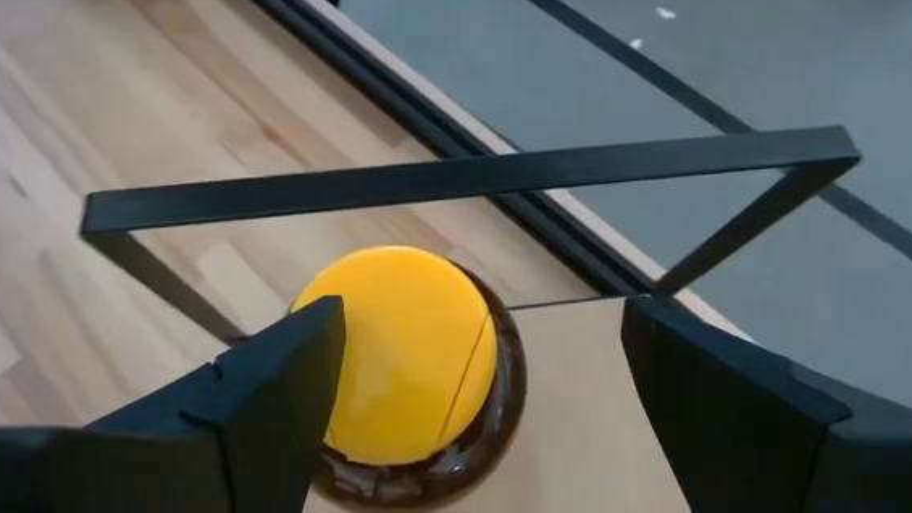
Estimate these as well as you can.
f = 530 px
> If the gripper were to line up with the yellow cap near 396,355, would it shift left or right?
left
